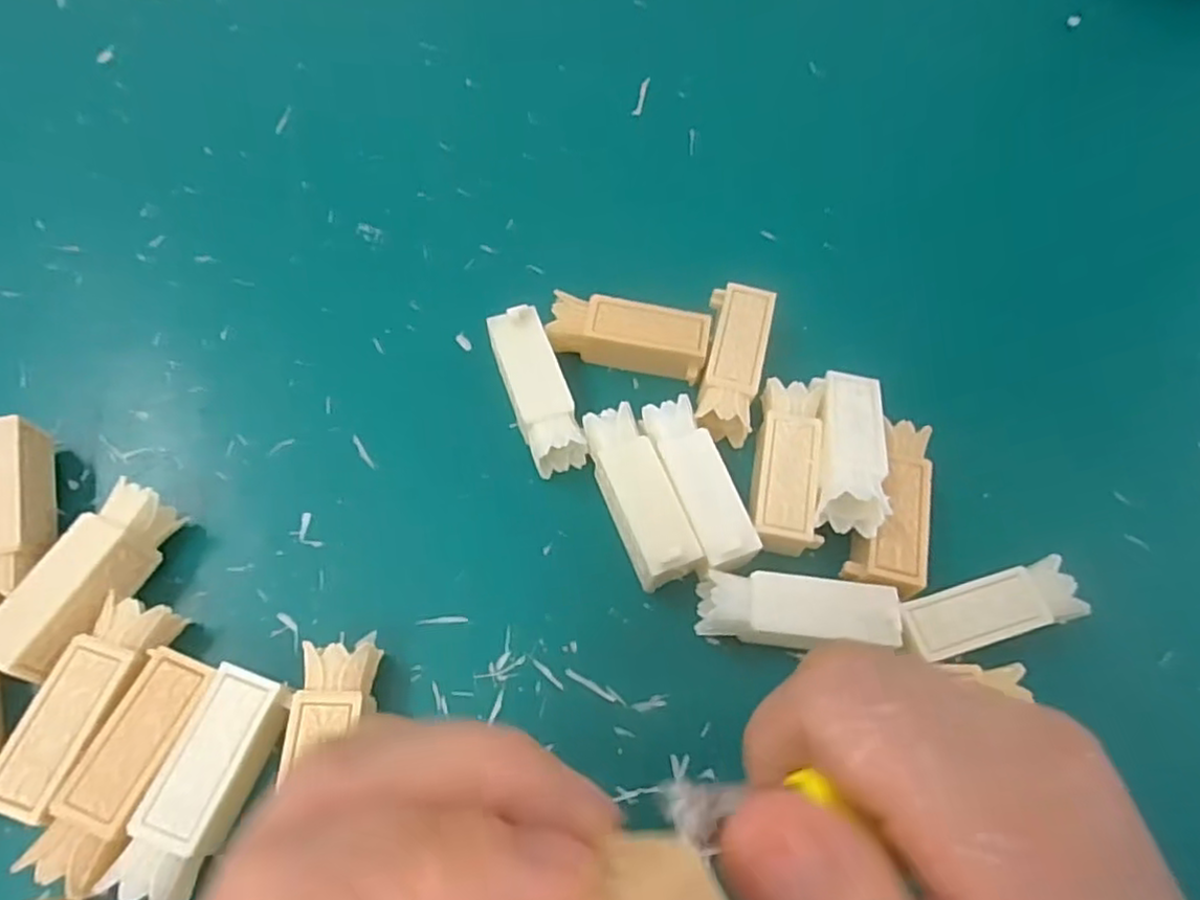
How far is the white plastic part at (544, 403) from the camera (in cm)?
26.2
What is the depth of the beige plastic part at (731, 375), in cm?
27.5
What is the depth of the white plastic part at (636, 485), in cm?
24.6
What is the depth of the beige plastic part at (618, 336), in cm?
27.6
